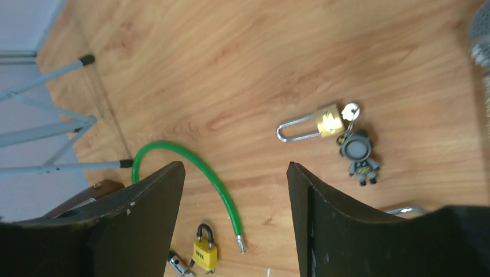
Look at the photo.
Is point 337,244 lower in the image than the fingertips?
yes
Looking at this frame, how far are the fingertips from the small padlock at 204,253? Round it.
13 inches
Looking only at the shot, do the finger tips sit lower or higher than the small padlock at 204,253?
higher
